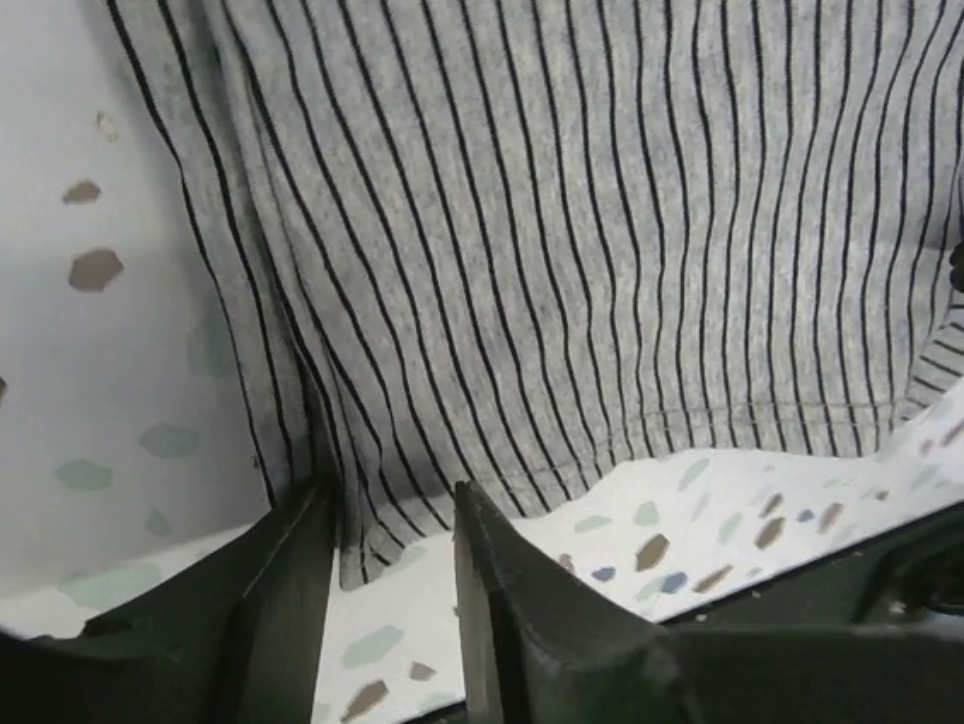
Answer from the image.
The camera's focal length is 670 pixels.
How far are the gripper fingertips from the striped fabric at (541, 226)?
6.5cm
